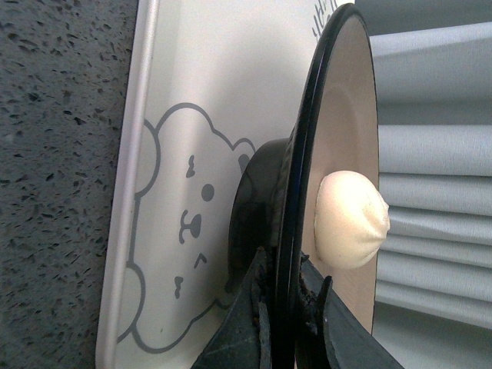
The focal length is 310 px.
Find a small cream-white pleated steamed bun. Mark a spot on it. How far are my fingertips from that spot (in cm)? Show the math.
Where the fingertips would meet: pixel (270, 257), depth ≈ 10.0 cm
Small cream-white pleated steamed bun: pixel (350, 219), depth ≈ 16.2 cm
Ahead = object depth − fingertip depth = 16.2 − 10.0 = 6.2 cm
Right of the fingertips ≈ 4.7 cm
Down from the fingertips ≈ -0.6 cm
Distance = √(ahead² + right² + down²) = √(6.2² + 4.7² + (-0.6)²) = 7.8 cm
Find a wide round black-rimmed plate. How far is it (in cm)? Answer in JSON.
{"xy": [307, 138], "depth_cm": 7.7}
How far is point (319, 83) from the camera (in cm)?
8.3
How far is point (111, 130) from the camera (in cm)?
10.8
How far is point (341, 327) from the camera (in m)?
0.066
